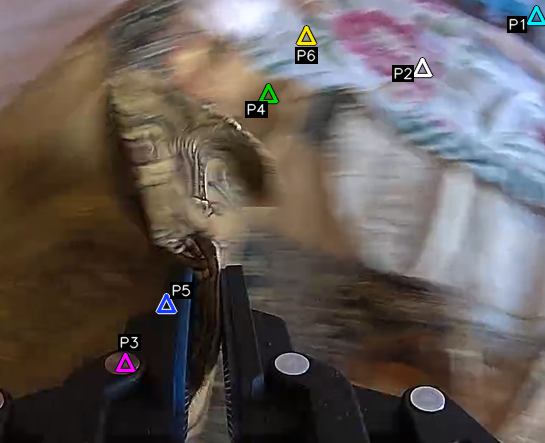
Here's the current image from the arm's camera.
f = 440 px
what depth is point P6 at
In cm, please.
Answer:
about 65.1 cm
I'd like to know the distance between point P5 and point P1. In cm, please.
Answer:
about 175.3 cm
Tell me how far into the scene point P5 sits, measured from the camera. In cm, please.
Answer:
about 9.7 cm
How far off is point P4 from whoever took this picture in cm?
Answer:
about 16.5 cm
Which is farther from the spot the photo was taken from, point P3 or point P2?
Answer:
point P2
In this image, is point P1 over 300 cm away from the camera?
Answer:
no
